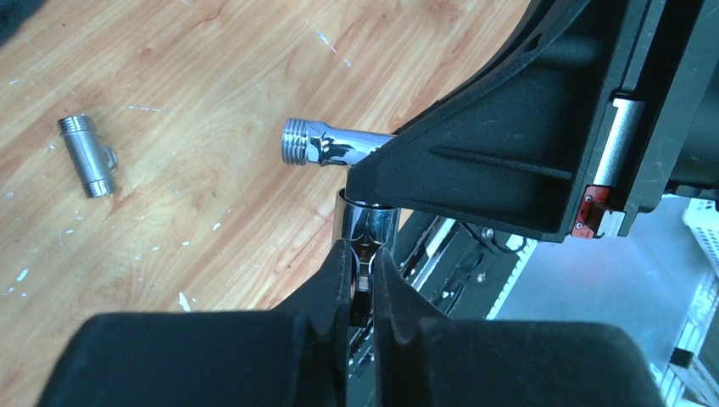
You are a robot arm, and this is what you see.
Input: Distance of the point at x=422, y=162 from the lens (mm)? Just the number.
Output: 135
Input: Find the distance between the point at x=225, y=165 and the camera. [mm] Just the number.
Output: 297
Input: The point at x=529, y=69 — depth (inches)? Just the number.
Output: 4.7
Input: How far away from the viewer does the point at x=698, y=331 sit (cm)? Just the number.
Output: 64.3
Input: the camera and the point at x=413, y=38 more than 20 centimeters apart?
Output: Yep
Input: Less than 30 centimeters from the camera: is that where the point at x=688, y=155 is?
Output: Yep
